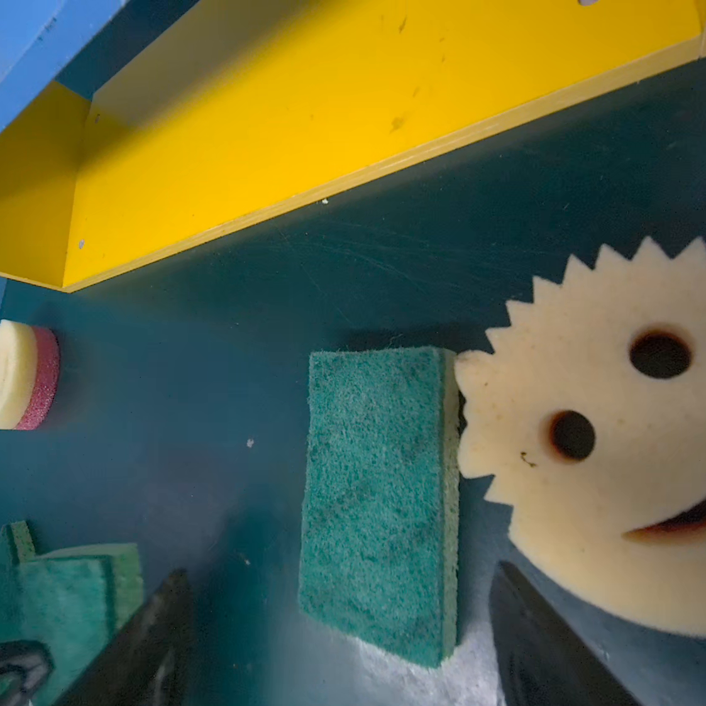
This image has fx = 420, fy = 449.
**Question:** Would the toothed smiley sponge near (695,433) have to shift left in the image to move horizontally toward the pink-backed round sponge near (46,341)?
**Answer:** yes

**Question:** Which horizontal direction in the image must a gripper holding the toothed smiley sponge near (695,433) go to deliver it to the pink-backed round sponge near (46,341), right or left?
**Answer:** left

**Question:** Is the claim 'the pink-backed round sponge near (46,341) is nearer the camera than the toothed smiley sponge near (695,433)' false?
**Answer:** yes

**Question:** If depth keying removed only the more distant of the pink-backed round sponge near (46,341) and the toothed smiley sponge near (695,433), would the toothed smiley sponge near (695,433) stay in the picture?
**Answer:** yes

